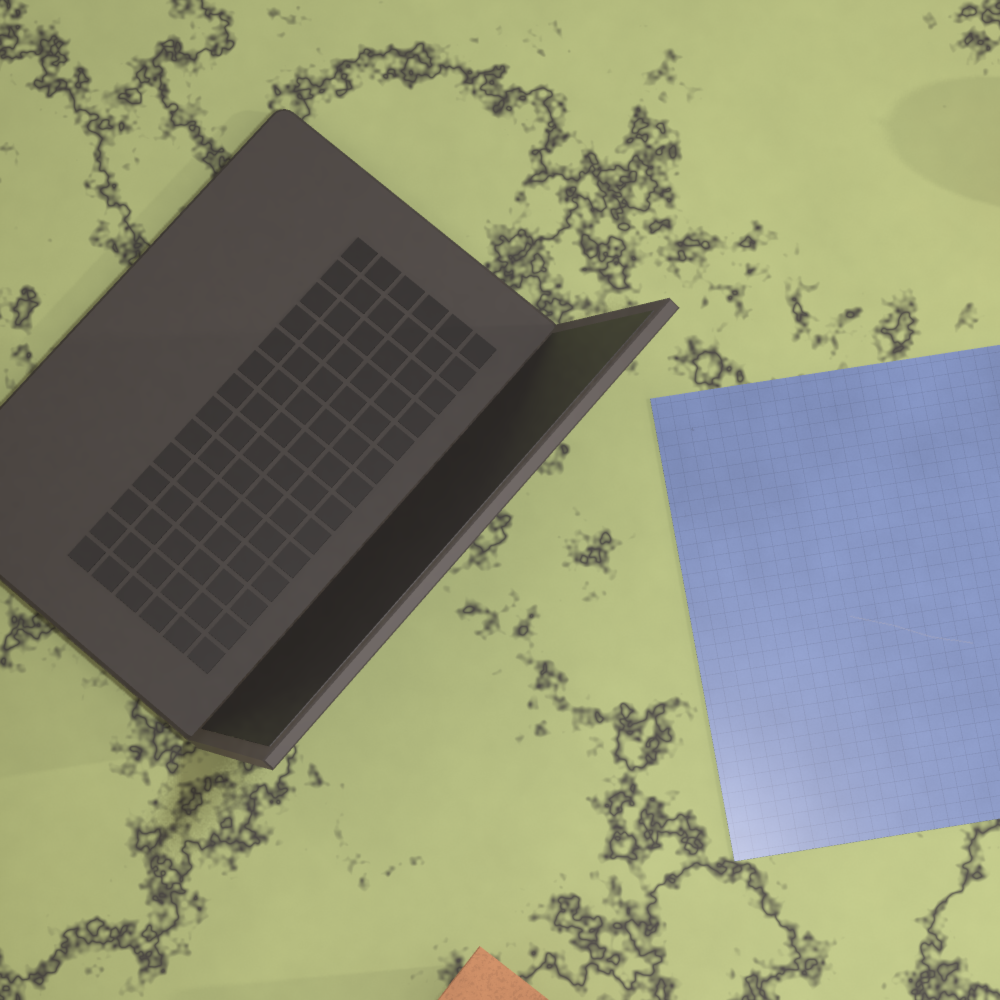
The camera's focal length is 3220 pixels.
- Estimate the camera's range to the surface at (308, 109). Give it in meters.
- 2.00 m.
- Depth reading at the surface at (75, 40) in meters?
- 2.01 m.
- How much distance separates the camera from the laptop @ (281, 440) in meters?
- 1.93 m.
- Please report the distance between the lens and the surface at (323, 492). Give it in meters.
- 1.92 m.
- Can you measure the laptop @ (281, 440) to the surface at (155, 505) in meters?
- 0.08 m.
